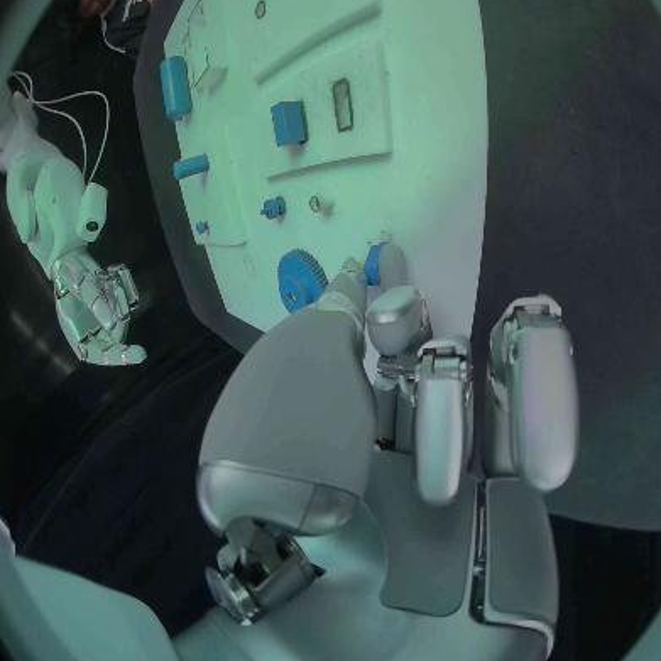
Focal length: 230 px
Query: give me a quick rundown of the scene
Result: A metallic robot hand reaches over a pale work surface holding blue parts, including a toothed wheel, a block and some cylinders. White boards lie on the surface. The surroundings are mostly dark.
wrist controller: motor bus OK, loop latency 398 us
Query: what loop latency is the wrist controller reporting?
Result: 398 us
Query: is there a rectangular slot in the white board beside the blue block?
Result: Yes, there is.
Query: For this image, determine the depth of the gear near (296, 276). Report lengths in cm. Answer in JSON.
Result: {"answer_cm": 19.2}
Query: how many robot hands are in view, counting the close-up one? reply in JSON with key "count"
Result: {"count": 2}
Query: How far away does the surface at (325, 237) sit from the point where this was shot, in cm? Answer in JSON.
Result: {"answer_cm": 17.3}
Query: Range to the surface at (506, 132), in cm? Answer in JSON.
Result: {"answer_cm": 7.1}
